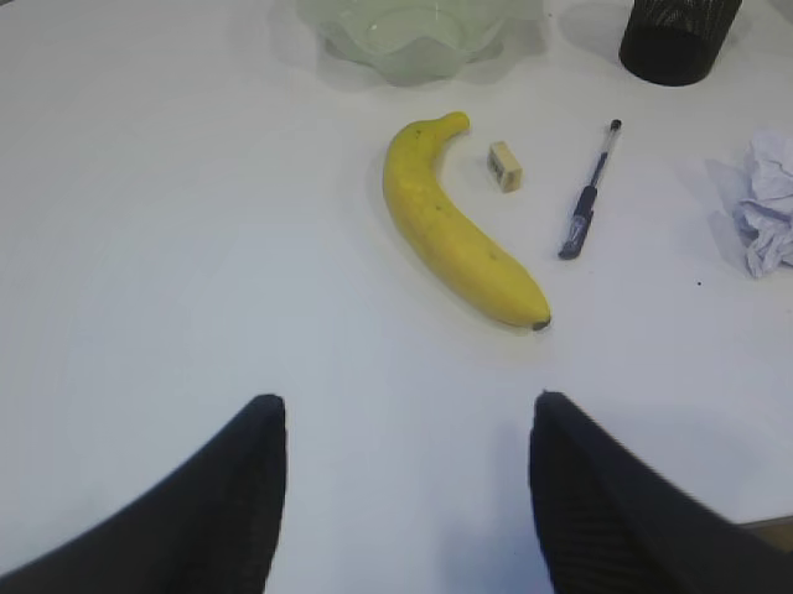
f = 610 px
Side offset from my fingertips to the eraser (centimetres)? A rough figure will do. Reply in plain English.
Relative to the jaws, the side-to-side position of the eraser is 7 cm to the right.

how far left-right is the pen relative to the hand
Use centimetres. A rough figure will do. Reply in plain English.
The left/right gap between the gripper fingers and the pen measures 13 cm to the right.

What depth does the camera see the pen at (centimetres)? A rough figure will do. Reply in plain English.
The distance between the lens and the pen is 43 cm.

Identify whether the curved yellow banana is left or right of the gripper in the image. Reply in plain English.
Relative to the end effector, the curved yellow banana falls on the right.

